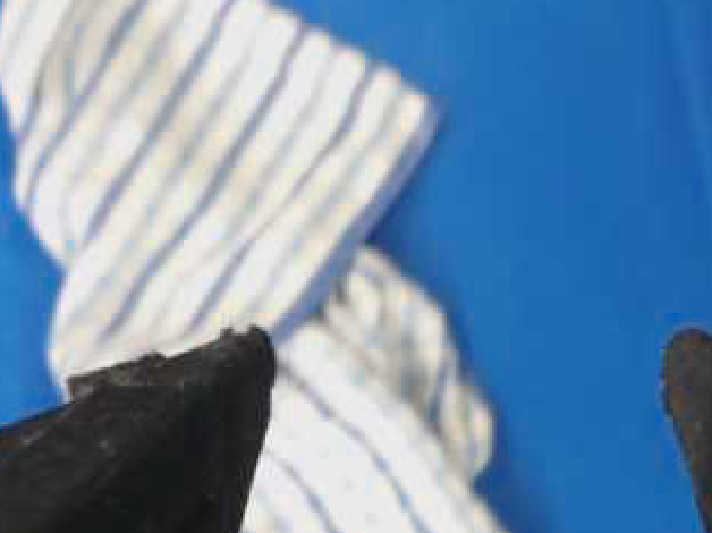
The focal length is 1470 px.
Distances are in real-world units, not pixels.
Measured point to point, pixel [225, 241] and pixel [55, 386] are 0.069 m apart.
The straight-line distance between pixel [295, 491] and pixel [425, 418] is 0.047 m.
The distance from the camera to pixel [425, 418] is 0.471 m.
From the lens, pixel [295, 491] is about 0.464 m away.
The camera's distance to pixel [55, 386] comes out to 0.459 m.
